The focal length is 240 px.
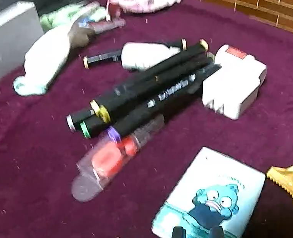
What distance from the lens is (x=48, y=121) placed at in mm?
266

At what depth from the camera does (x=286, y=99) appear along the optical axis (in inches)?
9.16

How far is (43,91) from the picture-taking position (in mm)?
311

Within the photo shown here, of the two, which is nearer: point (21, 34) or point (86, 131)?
point (86, 131)

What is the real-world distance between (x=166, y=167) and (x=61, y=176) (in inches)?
3.88

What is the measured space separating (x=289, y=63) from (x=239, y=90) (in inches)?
5.43

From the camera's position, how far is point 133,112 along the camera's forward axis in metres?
0.21

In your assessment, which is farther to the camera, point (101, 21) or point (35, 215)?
point (101, 21)

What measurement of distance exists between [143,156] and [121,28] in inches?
11.80

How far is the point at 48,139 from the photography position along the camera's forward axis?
24.3 cm

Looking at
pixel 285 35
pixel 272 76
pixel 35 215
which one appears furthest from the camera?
pixel 285 35

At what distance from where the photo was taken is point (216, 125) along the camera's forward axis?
0.22 m

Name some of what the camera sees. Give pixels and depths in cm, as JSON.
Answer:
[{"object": "white charger", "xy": [234, 88], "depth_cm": 21.7}, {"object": "tissue pack", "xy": [211, 205], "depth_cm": 13.9}, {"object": "maroon tablecloth", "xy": [289, 107], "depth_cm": 22.2}]

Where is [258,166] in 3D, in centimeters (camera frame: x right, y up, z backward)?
(9.3, -3.8, -17.8)

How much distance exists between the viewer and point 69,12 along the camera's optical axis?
0.51m

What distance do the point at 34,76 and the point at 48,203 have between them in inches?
8.16

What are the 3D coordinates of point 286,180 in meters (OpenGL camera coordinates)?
(0.100, -0.041, -0.143)

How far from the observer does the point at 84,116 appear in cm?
23.5
